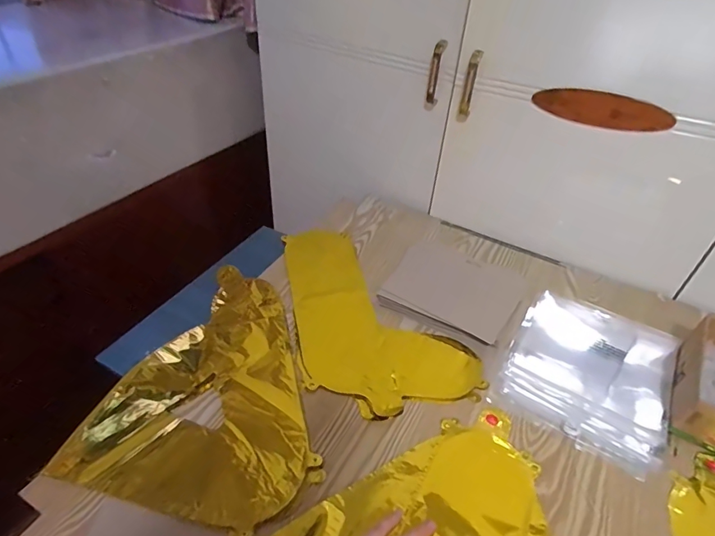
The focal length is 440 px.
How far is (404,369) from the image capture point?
2.070ft

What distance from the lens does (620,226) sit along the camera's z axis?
2.713ft

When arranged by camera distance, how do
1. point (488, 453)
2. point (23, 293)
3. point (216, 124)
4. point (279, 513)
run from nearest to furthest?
point (279, 513) < point (488, 453) < point (23, 293) < point (216, 124)

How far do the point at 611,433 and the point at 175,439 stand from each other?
0.548 meters

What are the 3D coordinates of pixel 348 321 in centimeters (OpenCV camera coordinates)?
(-1.5, 8.4, 69.3)

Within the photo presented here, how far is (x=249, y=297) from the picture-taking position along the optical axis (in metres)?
0.710

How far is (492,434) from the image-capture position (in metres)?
0.562

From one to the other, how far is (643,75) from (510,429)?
1.822 ft

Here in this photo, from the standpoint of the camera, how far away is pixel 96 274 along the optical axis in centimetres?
95.2

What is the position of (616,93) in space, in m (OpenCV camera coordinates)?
(0.399, -0.269, 0.704)

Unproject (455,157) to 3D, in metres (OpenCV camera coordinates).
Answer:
(0.185, -0.209, 0.854)

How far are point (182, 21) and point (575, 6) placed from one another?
928mm

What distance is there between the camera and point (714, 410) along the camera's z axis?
538 millimetres

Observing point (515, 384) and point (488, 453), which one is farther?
point (515, 384)

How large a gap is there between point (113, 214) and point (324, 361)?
626 mm

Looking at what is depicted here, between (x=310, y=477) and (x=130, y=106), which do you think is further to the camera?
(x=130, y=106)

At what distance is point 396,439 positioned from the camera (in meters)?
0.547

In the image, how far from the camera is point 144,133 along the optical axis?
0.978 metres

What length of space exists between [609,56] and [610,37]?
25mm

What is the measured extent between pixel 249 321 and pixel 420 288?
0.294m

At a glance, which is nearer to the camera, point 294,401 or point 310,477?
point 310,477

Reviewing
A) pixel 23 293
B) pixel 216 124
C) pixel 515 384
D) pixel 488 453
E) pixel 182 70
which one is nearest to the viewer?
pixel 488 453

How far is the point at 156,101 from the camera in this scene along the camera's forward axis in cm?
95.5
